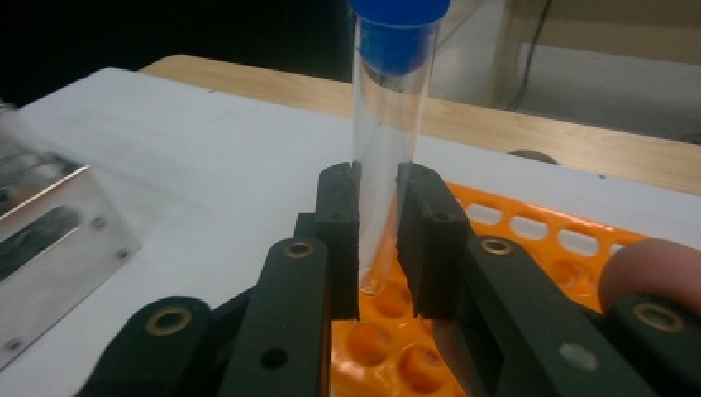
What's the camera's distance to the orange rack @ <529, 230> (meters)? In this image, the depth of the orange rack @ <529, 230> is roughly 0.182 meters.
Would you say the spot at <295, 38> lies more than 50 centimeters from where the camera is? Yes.
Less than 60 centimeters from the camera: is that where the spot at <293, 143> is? Yes.
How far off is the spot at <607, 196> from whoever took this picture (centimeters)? From where the picture was taken, the spot at <607, 196> is about 25.6 centimeters away.
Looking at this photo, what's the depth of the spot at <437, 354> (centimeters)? The estimated depth of the spot at <437, 354> from the camera is 14.0 centimeters.
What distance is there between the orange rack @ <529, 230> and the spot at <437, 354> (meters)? The orange rack @ <529, 230> and the spot at <437, 354> are 0.084 meters apart.
